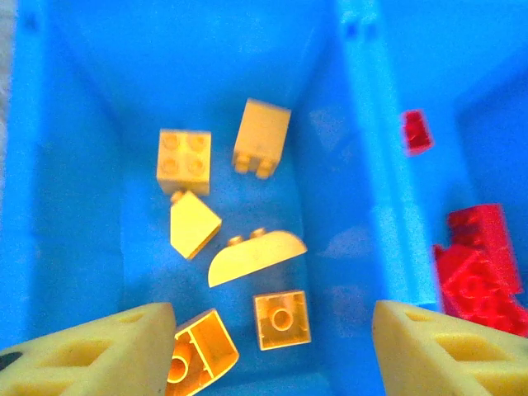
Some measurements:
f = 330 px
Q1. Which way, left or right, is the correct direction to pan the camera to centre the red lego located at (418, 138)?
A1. Right.

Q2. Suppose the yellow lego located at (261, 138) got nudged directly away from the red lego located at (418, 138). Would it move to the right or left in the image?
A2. Left.

